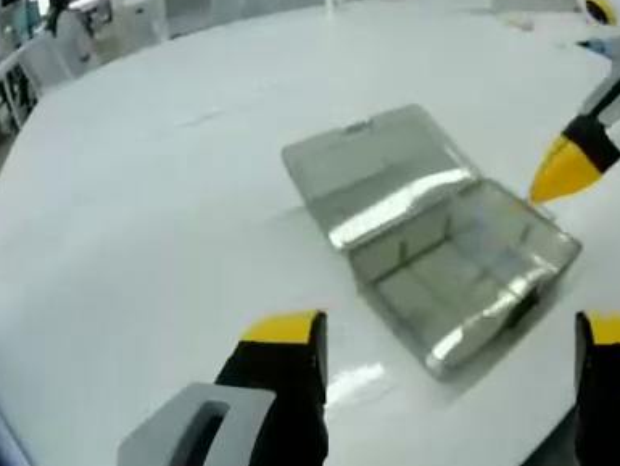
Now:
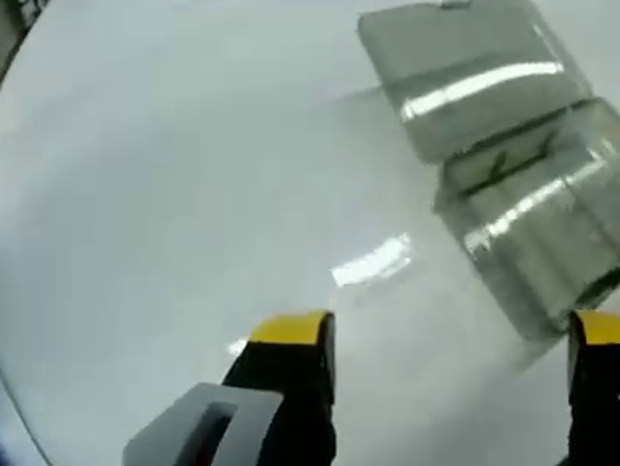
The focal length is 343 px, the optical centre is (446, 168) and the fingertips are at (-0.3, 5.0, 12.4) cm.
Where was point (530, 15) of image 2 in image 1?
[425, 121]
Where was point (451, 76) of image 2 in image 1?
[358, 187]
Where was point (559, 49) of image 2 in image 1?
[451, 145]
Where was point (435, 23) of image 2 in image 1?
[343, 145]
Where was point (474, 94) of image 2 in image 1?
[378, 196]
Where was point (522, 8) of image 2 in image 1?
[417, 118]
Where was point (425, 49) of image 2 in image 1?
[336, 168]
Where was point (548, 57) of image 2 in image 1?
[442, 154]
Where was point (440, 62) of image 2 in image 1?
[348, 177]
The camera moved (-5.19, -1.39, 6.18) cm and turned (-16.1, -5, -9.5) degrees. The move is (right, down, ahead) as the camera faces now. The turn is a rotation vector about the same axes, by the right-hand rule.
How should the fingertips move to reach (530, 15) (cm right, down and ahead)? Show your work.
In image 1: (425, 121)
Lens distortion: too large to triangulate
Estimated depth ≈ 28.5 cm
Right of the camera ≈ 7.7 cm
Down from the camera ≈ -14.0 cm
Offset = (right, down, depth) - fingertips = (7.7, -14.0, 28.5) - (-0.3, 5.0, 12.4) = (8.0, -19.0, 16.1) cm
Between the fingers? no
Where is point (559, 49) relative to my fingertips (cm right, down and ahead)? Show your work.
In image 1: (451, 145)
Lens distortion: too large to triangulate
Estimated depth ≈ 27.9 cm
Right of the camera ≈ 10.0 cm
Down from the camera ≈ -10.6 cm
Offset = (right, down, depth) - fingertips = (10.0, -10.6, 27.9) - (-0.3, 5.0, 12.4) = (10.3, -15.6, 15.5) cm
Between the fingers? no
